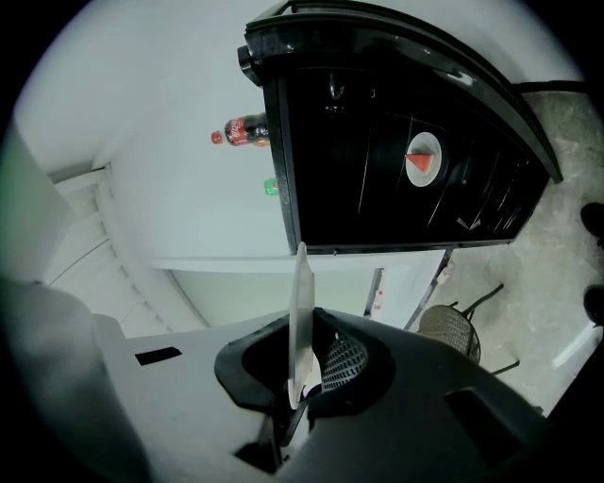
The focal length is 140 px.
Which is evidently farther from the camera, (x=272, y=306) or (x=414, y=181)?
(x=272, y=306)

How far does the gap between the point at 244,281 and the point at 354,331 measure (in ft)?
4.026

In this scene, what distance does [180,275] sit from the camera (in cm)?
118.5

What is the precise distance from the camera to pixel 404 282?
85.2cm

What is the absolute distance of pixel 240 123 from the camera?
0.213 m

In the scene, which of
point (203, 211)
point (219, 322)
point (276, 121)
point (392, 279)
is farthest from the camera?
point (219, 322)

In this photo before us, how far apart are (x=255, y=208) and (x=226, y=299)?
3.721 feet

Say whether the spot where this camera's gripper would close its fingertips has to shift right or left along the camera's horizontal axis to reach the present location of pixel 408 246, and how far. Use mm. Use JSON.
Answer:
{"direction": "right", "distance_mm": 255}

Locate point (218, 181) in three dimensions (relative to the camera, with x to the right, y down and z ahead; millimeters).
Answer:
(-438, -295, 594)

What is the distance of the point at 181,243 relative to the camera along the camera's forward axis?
775 millimetres

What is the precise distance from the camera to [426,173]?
0.280 m

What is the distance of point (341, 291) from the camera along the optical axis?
115.1 cm

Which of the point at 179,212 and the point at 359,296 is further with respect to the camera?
the point at 359,296

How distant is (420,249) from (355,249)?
0.182m

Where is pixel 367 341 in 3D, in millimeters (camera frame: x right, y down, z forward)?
(30, 51, 61)

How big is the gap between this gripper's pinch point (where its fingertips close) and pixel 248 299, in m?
1.363

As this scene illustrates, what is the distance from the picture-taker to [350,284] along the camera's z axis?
3.635ft

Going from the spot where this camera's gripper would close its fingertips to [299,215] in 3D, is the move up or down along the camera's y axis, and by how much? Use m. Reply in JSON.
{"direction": "up", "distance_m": 0.104}

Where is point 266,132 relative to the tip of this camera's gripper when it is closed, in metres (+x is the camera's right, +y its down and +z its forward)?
(-0.076, -0.271, 0.129)

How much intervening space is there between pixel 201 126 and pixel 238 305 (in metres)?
1.476

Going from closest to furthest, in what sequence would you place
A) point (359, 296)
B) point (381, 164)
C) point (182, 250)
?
point (381, 164) → point (182, 250) → point (359, 296)

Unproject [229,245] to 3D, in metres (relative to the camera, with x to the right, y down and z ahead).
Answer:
(-0.462, 0.021, 0.771)

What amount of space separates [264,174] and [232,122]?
0.379m

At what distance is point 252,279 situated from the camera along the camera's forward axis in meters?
1.105

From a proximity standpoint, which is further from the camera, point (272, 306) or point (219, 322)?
point (219, 322)

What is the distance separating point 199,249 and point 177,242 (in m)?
0.192

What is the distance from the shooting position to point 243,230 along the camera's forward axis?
2.367 ft
